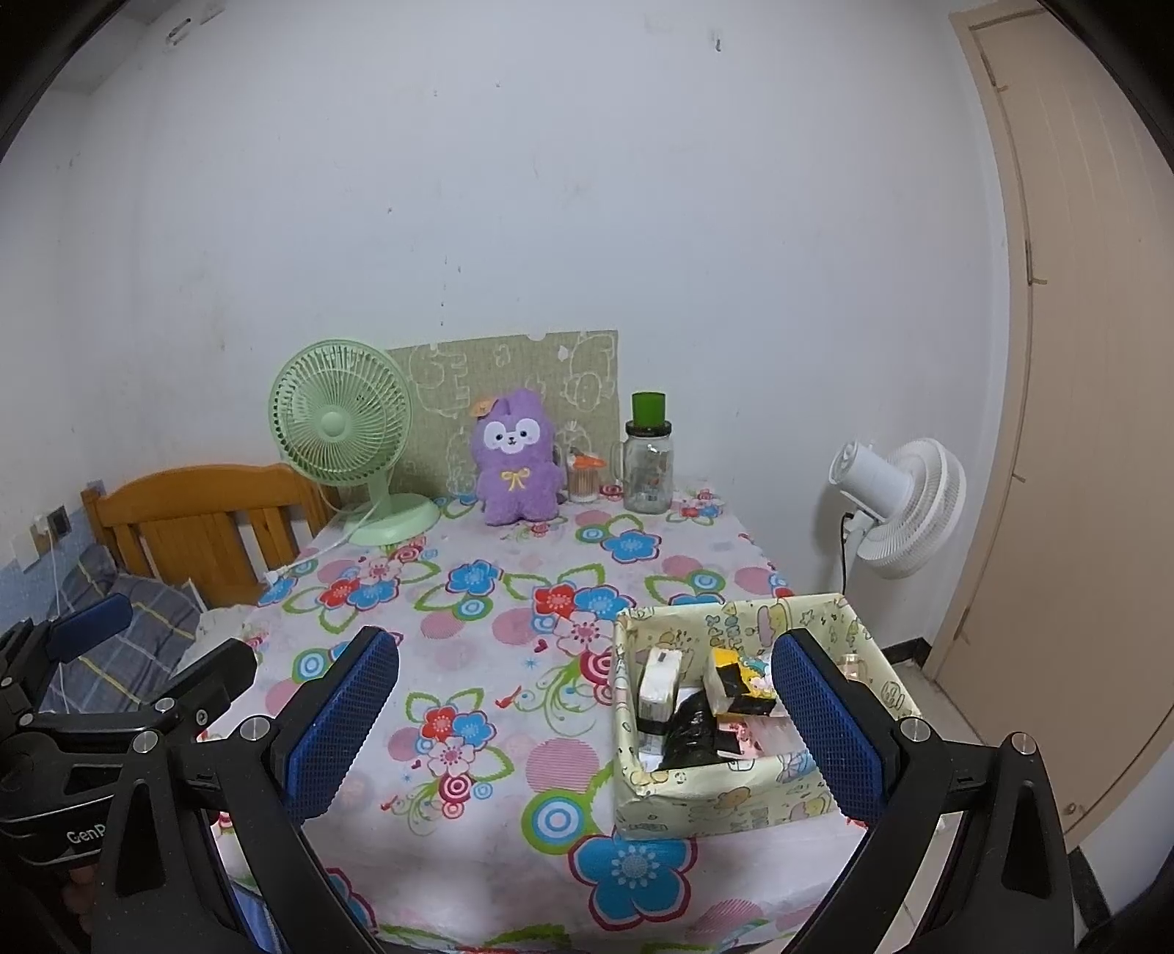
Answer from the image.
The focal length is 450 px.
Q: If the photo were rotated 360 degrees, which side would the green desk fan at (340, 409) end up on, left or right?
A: Left
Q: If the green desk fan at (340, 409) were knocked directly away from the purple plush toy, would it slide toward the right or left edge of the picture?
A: Left
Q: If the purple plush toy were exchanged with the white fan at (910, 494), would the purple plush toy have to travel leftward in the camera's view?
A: No
